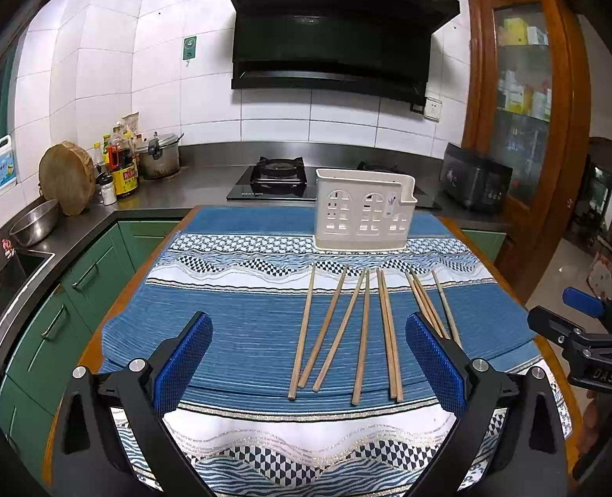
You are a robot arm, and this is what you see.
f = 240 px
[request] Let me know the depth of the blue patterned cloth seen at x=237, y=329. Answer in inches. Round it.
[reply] 12 inches
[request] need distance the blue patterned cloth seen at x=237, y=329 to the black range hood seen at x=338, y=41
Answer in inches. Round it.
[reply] 43 inches
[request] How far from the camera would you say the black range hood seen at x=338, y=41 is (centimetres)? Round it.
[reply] 73 centimetres
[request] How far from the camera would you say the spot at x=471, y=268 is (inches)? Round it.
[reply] 16 inches
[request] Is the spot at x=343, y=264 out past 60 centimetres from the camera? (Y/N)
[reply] N
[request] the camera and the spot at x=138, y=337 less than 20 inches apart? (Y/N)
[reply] Y
